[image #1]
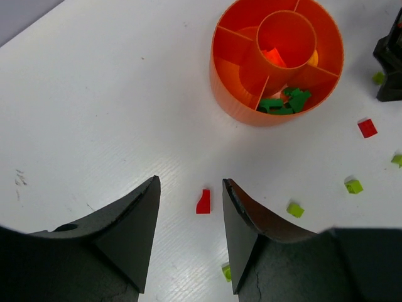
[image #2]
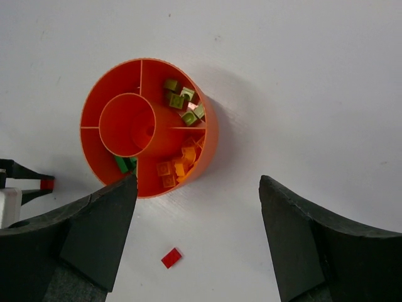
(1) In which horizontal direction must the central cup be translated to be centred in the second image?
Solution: right
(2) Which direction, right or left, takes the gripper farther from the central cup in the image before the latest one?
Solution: left
